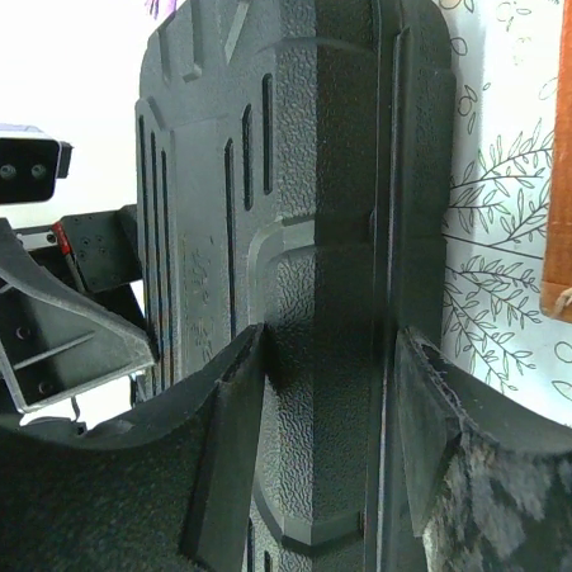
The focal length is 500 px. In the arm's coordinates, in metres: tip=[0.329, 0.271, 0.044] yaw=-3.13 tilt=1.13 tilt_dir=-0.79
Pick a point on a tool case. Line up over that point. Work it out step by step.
Tool case: at (296, 105)
Spot straight below the gripper: (444, 313)
Offset right in the image ≈ 0.009 m, after correcting for the viewing angle (in raw pixels, the point is left of the landing spot)
Offset up in the image ≈ 0.064 m
Image right, in the arm's axes = (cos(yaw), sin(yaw)) = (cos(-3.13), sin(-3.13)) = (-1.000, -0.012)
Image up, in the arm's axes = (-sin(yaw), cos(yaw)) = (0.012, -1.000)
Move = offset right × image right + offset up × image up = 0.009 × (-1.000, -0.012) + 0.064 × (0.012, -1.000) = (-0.008, -0.064) m
Target = tip + move = (0.329, 0.271) + (-0.008, -0.064) = (0.321, 0.207) m
Length of the move = √((-0.008)² + (-0.064)²) = 0.064 m
Lined up to begin with (within 0.02 m)? 0.064 ≥ 0.02, so no
